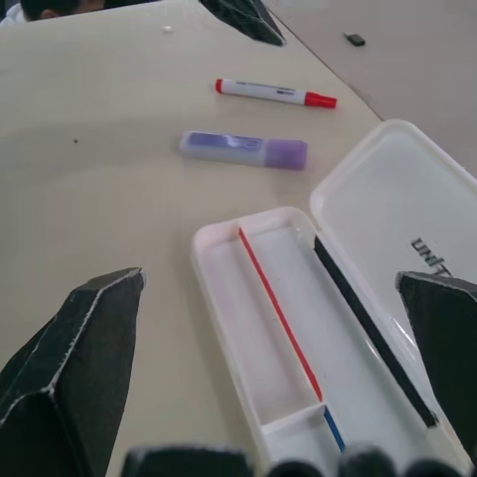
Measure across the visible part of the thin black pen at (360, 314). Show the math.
Real size ~ 12.6 cm
Edge pixels: (315, 244), (433, 426)
Size in pixels = sqrt((433 - 315)**2 + (426 - 244)**2) = 217 px
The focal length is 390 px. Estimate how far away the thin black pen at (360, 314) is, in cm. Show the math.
Depth = focal length * real size / size in pixels = 390 * 12.6 / 217 = 22.6 cm
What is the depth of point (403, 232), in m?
0.234
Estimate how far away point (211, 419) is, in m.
0.205
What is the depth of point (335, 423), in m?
0.198
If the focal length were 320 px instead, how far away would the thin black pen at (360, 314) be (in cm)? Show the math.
Depth = focal length * real size / size in pixels = 320 * 12.6 / 217 = 18.6 cm
